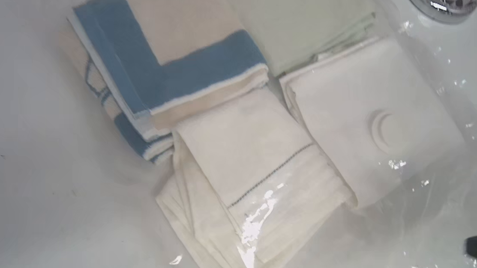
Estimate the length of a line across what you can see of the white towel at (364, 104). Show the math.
Real size ≈ 18.4 cm
Edges: (332, 54), (410, 175)
Size in pixels = √((410 - 332)² + (175 - 54)²) = 144 px
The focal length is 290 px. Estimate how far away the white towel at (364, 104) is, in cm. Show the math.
Depth = focal length · real size / size in pixels = 290 · 18.4 / 144 = 37.1 cm
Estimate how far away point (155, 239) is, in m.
0.303
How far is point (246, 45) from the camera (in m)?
0.339
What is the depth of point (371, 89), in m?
0.404
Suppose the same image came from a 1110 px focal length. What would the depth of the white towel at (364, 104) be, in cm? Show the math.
Depth = focal length · real size / size in pixels = 1110 · 18.4 / 144 = 141.8 cm
